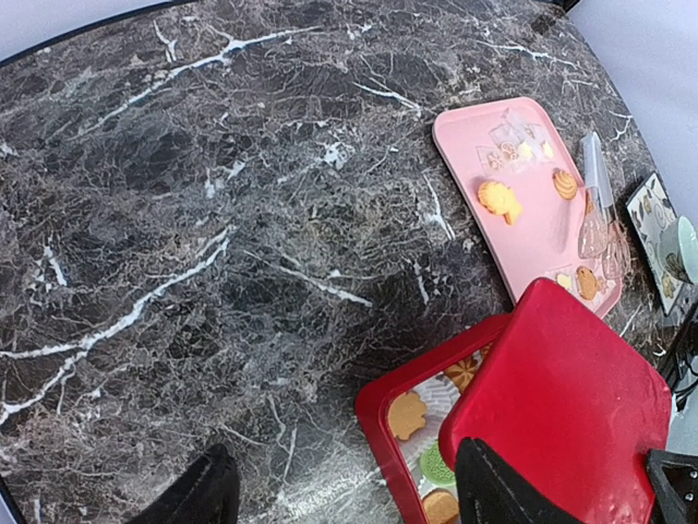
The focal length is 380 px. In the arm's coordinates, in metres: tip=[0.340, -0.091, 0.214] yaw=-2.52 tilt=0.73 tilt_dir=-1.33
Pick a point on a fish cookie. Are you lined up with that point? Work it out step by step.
Fish cookie: pixel (406, 414)
Where the gripper would land, going straight down: (265, 394)
Offset right in the picture ≈ 0.113 m
Offset up in the picture ≈ -0.021 m
Picture right, in the arm's axes = (cos(yaw), sin(yaw)) = (cos(-2.52), sin(-2.52)) = (-0.813, -0.582)
Picture up, in the arm's axes = (-sin(yaw), cos(yaw)) = (0.582, -0.813)
Move = offset right × picture right + offset up × picture up = 0.113 × (-0.813, -0.582) + (-0.021) × (0.582, -0.813) = (-0.104, -0.049) m
Goal = tip + move = (0.340, -0.091) + (-0.104, -0.049) = (0.236, -0.140) m
Distance to move = √((-0.104)² + (-0.049)²) = 0.115 m
Lined up (within 0.02 m)? 0.115 ≥ 0.02, so no
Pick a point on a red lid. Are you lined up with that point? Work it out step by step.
Red lid: pixel (563, 399)
Where the gripper would land, going straight down: (265, 394)
Offset right in the picture ≈ 0.174 m
Offset up in the picture ≈ -0.008 m
Picture right, in the arm's axes = (cos(yaw), sin(yaw)) = (cos(-2.52), sin(-2.52)) = (-0.813, -0.582)
Picture up, in the arm's axes = (-sin(yaw), cos(yaw)) = (0.582, -0.813)
Move = offset right × picture right + offset up × picture up = 0.174 × (-0.813, -0.582) + (-0.008) × (0.582, -0.813) = (-0.146, -0.095) m
Goal = tip + move = (0.340, -0.091) + (-0.146, -0.095) = (0.194, -0.186) m
Distance to move = √((-0.146)² + (-0.095)²) = 0.174 m
Lined up (within 0.02 m)? 0.174 ≥ 0.02, so no
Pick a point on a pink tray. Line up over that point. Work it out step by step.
Pink tray: pixel (534, 248)
Where the gripper would land, going straight down: (265, 394)
Offset right in the picture ≈ 0.293 m
Offset up in the picture ≈ 0.139 m
Picture right, in the arm's axes = (cos(yaw), sin(yaw)) = (cos(-2.52), sin(-2.52)) = (-0.813, -0.582)
Picture up, in the arm's axes = (-sin(yaw), cos(yaw)) = (0.582, -0.813)
Move = offset right × picture right + offset up × picture up = 0.293 × (-0.813, -0.582) + 0.139 × (0.582, -0.813) = (-0.157, -0.284) m
Goal = tip + move = (0.340, -0.091) + (-0.157, -0.284) = (0.183, -0.375) m
Distance to move = √((-0.157)² + (-0.284)²) = 0.325 m
Lined up before the move (within 0.02 m)? 0.325 ≥ 0.02, so no
